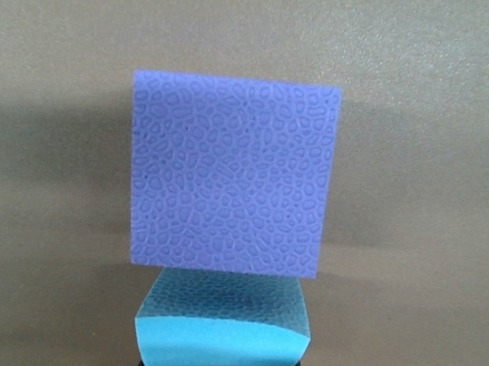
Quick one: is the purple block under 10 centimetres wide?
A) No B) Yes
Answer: B
